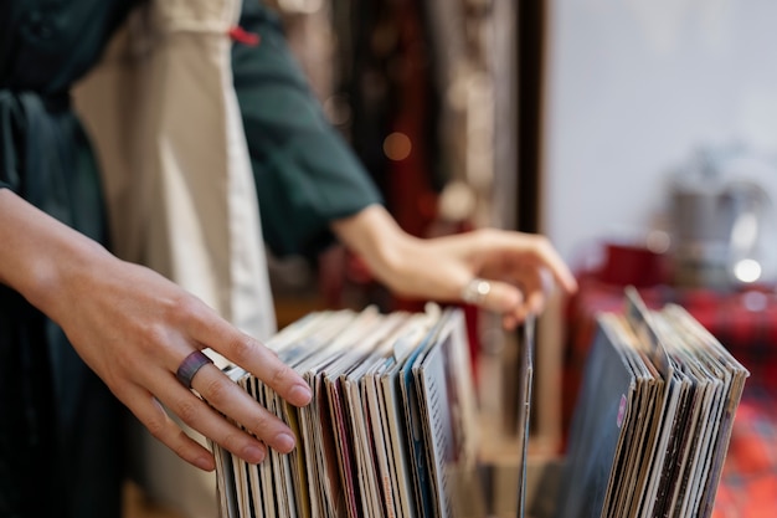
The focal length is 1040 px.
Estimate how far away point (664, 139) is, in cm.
181.6
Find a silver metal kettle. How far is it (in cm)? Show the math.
Location: (721, 227)
Endpoints: (700, 154), (736, 287)
Span in pixels = sqrt((736 - 700)**2 + (287 - 154)**2) = 138 px
True span ~ 21.0 cm
Depth = focal length * true span / span in pixels = 1040 * 21.0 / 138 = 158.3 cm
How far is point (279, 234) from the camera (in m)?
1.20
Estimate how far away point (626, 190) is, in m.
1.86
